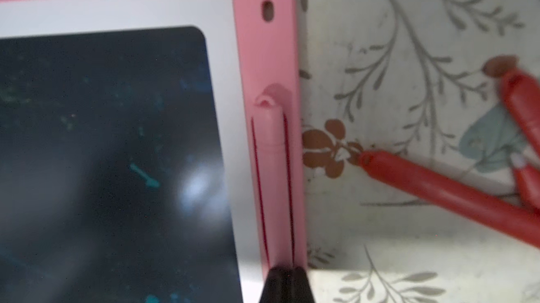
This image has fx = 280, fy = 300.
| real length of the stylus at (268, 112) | 0.05m |
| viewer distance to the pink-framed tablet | 0.08m |
